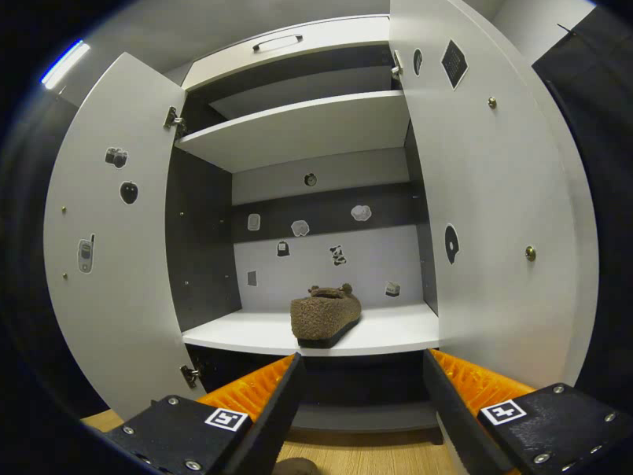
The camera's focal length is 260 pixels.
**Question:** Which is nearer to the camera, would you say: point <506, 102> or point <410, 383>? Answer in a sentence.
**Answer:** Of point <506, 102> and point <410, 383>, nearest the camera position is point <506, 102>.

**Question:** Which is nearer to the camera, would you say: point <287, 237> or point <200, 258>? Answer in a sentence.
**Answer:** Of point <287, 237> and point <200, 258>, nearest the camera position is point <200, 258>.

**Question:** Which is nearer to the camera, would you say: point <506, 305> or point <420, 286>? Answer in a sentence.
**Answer:** Of point <506, 305> and point <420, 286>, nearest the camera position is point <506, 305>.

**Question:** distance from camera to point <314, 237> in cm? Answer in a sentence.
**Answer:** Looking through the camera, point <314, 237> is about 67.5 cm away.

**Question:** How far do you reckon point <410, 383> is from point <200, 258> in cm? Answer in a sentence.
**Answer:** The actual distance between point <410, 383> and point <200, 258> is close to 60.2 cm.

